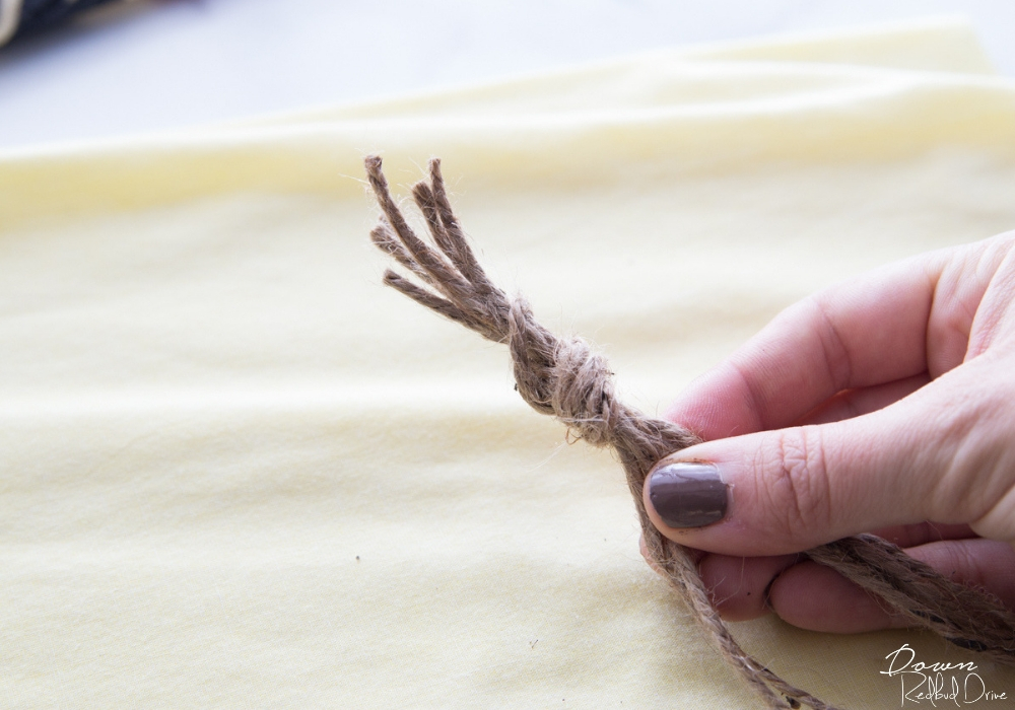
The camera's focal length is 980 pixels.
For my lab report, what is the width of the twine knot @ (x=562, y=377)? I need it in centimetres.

approximately 1.4 centimetres

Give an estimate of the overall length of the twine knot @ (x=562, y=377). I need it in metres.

approximately 0.028 metres

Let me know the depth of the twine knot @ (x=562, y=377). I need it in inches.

approximately 6.5 inches

